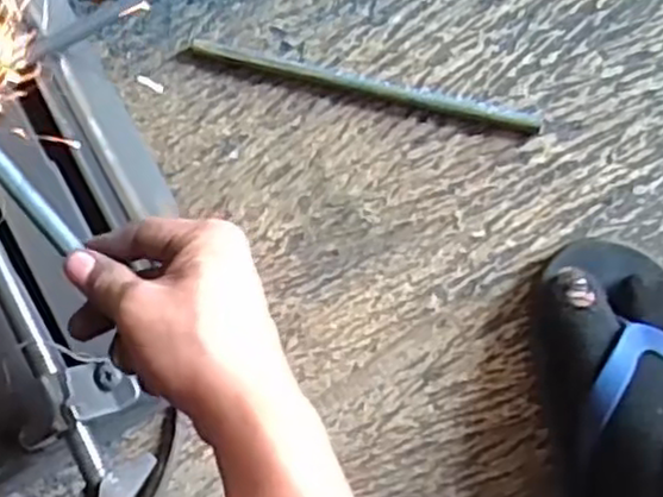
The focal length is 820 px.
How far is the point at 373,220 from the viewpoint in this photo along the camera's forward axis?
571 mm

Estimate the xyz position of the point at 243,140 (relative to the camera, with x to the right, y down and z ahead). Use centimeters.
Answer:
(-6.3, -7.7, 58.5)

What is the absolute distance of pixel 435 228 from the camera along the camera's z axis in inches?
22.30

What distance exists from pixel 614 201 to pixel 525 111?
0.08 metres

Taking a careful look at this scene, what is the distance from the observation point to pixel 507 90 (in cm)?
57.1

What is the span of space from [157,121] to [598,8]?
31.6cm

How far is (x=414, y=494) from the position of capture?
1.805ft

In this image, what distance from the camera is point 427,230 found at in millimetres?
567

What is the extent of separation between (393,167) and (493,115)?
75 millimetres

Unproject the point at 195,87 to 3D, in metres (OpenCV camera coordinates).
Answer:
(-0.099, -0.118, 0.593)

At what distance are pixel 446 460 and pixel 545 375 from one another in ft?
0.28

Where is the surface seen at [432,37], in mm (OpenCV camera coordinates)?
(70, -148, 580)

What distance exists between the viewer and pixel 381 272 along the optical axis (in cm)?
56.6

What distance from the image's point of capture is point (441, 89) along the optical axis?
574mm

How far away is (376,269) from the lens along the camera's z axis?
56.7 cm

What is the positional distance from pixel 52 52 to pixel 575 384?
1.296 feet

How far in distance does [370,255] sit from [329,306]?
0.05 meters

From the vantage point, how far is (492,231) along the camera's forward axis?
563mm
